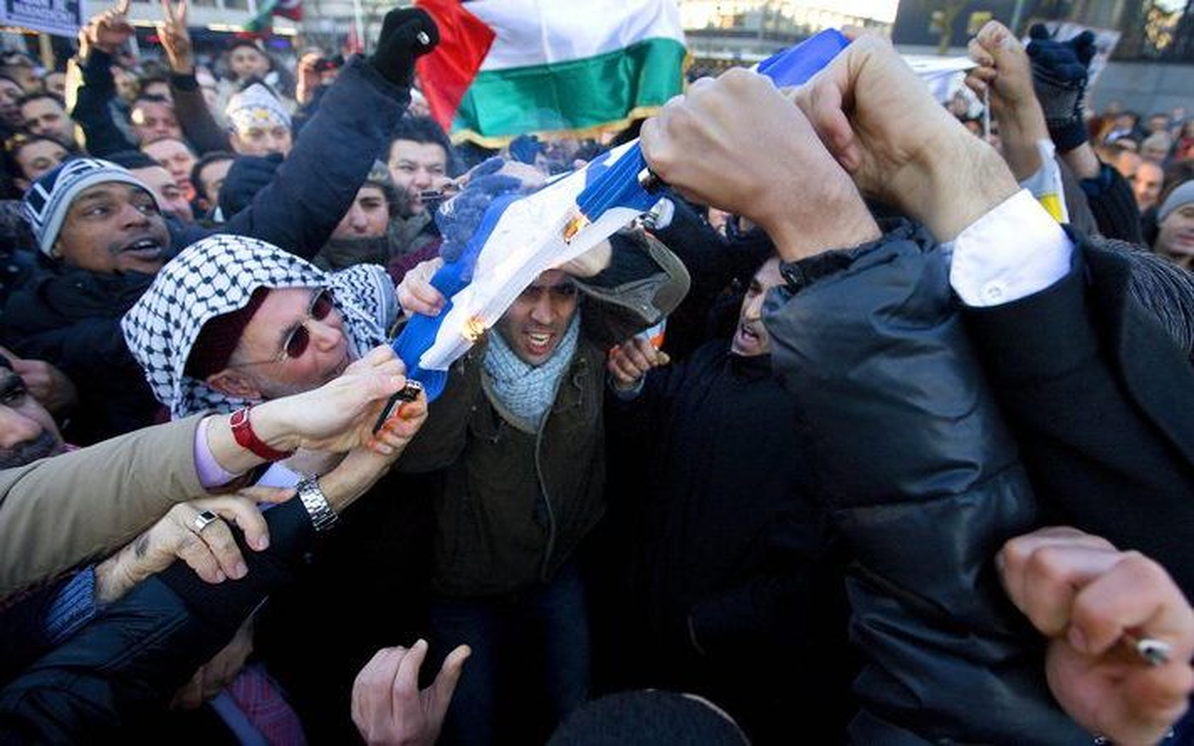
Estimate the white shirt cuff's real width, not how big it looks in the image. [cm] No need to be exact.
8 cm

